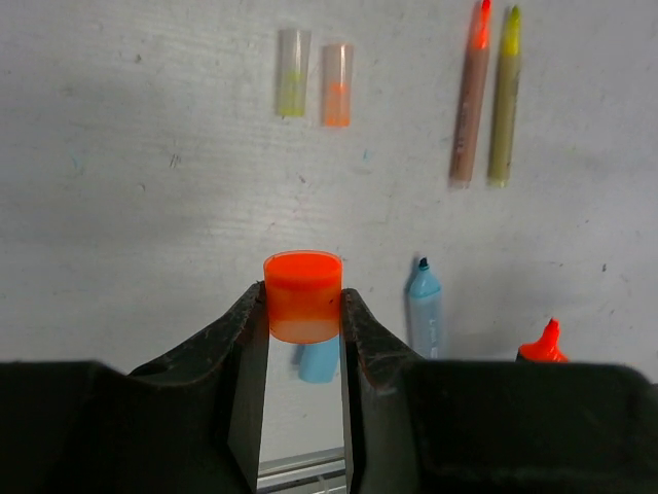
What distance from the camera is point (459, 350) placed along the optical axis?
12.75 inches

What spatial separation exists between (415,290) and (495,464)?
0.246 metres

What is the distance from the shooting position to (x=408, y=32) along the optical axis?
0.214 meters

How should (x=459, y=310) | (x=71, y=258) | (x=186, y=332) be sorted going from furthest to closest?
(x=459, y=310) → (x=186, y=332) → (x=71, y=258)

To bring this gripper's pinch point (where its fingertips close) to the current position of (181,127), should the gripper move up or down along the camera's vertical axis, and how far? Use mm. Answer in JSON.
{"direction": "up", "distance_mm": 74}

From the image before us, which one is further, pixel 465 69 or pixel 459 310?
pixel 459 310

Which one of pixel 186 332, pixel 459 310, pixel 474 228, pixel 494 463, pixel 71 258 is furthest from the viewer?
pixel 459 310

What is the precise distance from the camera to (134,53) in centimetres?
17.0

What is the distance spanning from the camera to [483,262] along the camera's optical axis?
299 millimetres

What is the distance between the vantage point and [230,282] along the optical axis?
0.225 m

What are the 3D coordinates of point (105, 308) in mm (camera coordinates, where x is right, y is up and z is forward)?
(-109, -29, 203)

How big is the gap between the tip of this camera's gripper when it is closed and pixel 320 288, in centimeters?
2.0

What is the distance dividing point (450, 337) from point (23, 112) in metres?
0.296

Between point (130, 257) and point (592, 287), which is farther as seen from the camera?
point (592, 287)

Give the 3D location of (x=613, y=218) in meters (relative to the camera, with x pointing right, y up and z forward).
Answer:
(0.252, 0.028, 0.344)

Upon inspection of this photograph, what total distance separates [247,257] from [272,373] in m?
0.083

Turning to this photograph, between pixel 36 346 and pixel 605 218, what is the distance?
41.4 centimetres

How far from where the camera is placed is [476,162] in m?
0.263

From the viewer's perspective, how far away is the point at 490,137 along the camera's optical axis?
260 mm

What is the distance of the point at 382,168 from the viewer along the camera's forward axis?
23.7 cm

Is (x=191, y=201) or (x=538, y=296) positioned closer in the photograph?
(x=191, y=201)

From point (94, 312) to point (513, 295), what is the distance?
299 mm

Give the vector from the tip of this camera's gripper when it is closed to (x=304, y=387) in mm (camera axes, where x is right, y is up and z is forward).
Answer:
(-6, -76, 124)

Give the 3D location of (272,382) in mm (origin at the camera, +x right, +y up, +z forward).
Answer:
(-31, -85, 262)

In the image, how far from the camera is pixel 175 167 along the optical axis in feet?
0.631

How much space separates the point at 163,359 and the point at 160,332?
149mm

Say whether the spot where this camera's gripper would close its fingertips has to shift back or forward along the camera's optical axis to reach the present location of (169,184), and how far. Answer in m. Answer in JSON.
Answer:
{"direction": "forward", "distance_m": 0.045}
